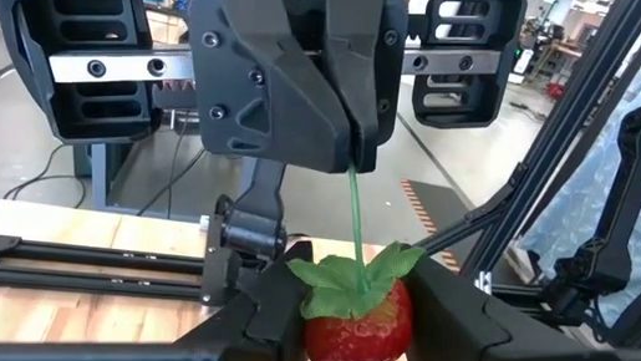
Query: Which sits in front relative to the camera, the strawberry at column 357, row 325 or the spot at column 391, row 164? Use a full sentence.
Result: Comparing how far the strawberry at column 357, row 325 and the spot at column 391, row 164 are from the camera, the nearer is the strawberry at column 357, row 325.
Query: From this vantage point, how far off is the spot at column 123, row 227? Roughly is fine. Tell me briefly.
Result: The spot at column 123, row 227 sits 67cm from the camera.
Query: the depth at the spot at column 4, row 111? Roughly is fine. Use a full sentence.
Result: The z-distance from the camera to the spot at column 4, row 111 is 258cm.
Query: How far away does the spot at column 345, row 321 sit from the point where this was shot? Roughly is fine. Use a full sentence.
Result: The z-distance from the camera to the spot at column 345, row 321 is 8cm.
